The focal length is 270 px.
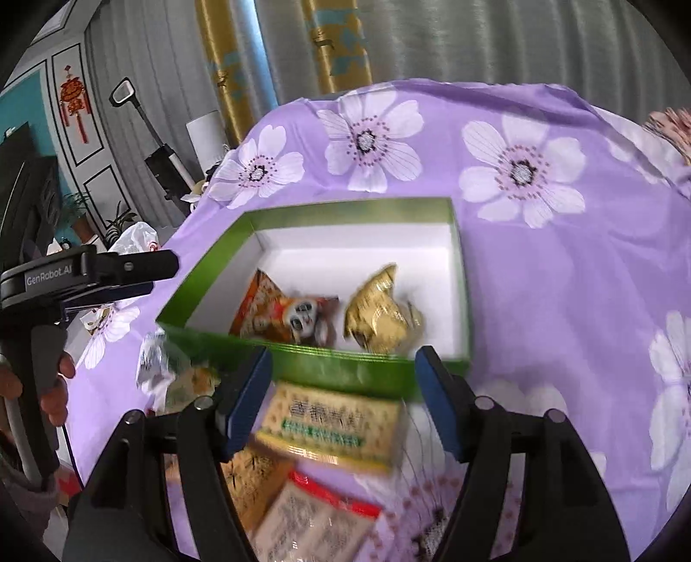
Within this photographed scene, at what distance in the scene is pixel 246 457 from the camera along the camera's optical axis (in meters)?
0.144

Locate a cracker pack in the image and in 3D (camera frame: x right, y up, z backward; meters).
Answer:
[332,427], at (-0.010, -0.101, -0.165)

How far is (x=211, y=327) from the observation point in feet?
0.917

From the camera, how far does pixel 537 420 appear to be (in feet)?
0.204

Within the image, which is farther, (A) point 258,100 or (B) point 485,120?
(A) point 258,100

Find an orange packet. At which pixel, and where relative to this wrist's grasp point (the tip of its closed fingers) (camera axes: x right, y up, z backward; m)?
(281, 315), offset (-0.058, 0.008, -0.094)

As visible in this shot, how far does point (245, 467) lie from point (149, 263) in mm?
145

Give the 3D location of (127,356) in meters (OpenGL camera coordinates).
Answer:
(-0.308, -0.103, -0.265)

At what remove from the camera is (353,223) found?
314 millimetres

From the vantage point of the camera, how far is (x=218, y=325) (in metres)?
0.290

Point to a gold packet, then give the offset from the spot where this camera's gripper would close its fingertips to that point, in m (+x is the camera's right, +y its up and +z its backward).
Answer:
(384, 315), offset (0.026, 0.012, -0.066)

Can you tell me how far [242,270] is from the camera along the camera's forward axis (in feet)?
1.101

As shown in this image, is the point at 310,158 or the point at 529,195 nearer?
the point at 529,195

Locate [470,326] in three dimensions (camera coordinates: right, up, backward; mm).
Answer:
(73, -26, -142)

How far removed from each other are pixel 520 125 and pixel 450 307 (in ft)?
1.173

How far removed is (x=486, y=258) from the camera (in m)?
0.281

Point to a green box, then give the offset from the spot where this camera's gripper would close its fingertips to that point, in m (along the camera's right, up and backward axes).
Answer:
(345, 371), offset (-0.002, -0.020, -0.032)

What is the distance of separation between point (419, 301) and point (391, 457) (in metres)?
0.153

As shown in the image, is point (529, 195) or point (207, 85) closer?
point (529, 195)

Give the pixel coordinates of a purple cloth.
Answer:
(561, 268)

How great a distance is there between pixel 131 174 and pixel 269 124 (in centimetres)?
186.4

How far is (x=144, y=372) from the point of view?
21.4 centimetres
